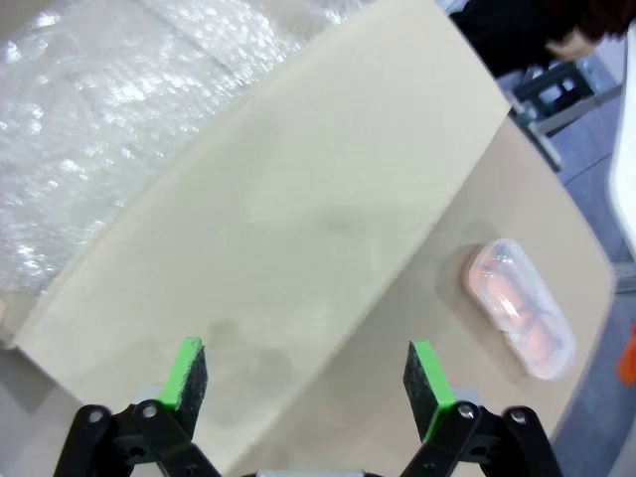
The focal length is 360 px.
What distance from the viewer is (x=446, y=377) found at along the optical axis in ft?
0.960

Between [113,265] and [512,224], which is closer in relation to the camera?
[113,265]

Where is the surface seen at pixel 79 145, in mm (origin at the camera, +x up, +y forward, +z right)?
(76, 223, -183)

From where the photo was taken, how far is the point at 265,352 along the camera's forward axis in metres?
0.172

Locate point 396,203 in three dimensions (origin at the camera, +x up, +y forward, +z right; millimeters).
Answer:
(24, 200, 44)

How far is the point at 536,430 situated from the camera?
7.5 centimetres

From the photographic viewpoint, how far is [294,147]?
17.6cm

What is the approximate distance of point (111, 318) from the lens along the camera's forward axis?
0.144m

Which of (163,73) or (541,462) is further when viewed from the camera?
(163,73)

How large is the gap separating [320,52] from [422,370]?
16.8 centimetres

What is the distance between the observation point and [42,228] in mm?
208

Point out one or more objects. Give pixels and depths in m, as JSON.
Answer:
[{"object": "pale pink case", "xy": [522, 309], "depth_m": 0.321}, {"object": "table", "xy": [417, 299], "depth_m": 0.291}]

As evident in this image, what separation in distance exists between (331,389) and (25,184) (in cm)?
29.0

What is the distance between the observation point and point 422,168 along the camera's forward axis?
208 mm

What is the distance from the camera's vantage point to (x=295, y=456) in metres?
0.252

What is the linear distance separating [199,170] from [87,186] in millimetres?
130

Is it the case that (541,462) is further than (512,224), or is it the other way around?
(512,224)

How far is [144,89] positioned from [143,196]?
0.149 meters
